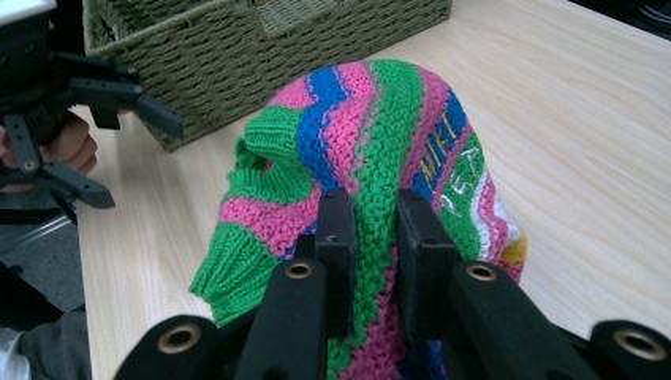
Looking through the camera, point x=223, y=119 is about 37.7cm away.
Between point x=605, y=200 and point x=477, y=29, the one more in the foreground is point x=605, y=200.
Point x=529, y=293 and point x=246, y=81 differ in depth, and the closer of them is point x=529, y=293.
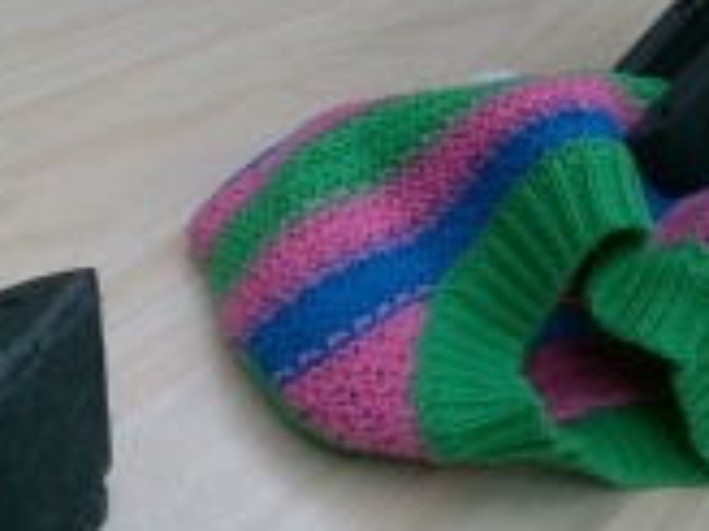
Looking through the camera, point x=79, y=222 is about 23.4cm away.
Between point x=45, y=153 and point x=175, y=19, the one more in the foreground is point x=45, y=153.
